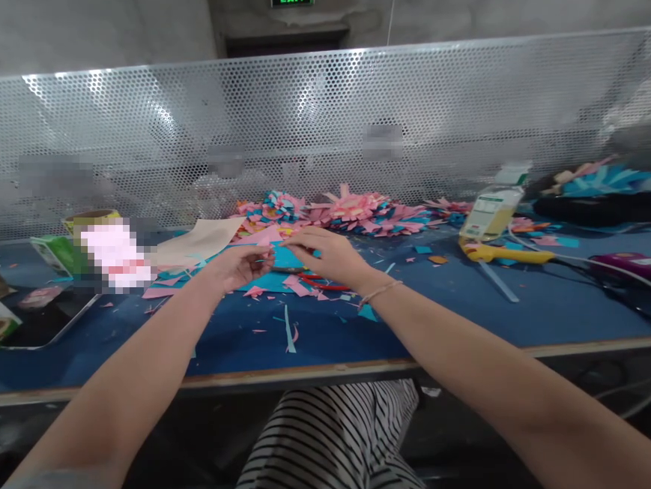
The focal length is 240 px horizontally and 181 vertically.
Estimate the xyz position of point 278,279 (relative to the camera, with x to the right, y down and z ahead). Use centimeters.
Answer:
(-8.1, 8.1, 41.4)

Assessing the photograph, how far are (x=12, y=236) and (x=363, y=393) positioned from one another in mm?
1083

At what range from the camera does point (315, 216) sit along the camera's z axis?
2.391 feet

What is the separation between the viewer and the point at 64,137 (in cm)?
93.1

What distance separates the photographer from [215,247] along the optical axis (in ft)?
1.752

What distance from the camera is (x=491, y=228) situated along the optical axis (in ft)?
2.033

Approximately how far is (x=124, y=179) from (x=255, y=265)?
1114 millimetres

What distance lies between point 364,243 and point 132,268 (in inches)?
19.21

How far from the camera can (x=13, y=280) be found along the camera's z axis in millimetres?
372

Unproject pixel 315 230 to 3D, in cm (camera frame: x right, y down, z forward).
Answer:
(-1.4, -2.3, 31.3)

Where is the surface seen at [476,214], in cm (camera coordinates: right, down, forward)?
(29.6, -7.9, 61.0)

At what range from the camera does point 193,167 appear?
1.095 metres

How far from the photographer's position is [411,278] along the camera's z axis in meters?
0.459

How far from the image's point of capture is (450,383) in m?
0.266

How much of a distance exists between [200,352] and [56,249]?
1.367ft

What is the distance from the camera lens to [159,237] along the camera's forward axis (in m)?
0.612

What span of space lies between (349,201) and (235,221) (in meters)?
0.292

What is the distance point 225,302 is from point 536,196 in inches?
40.30
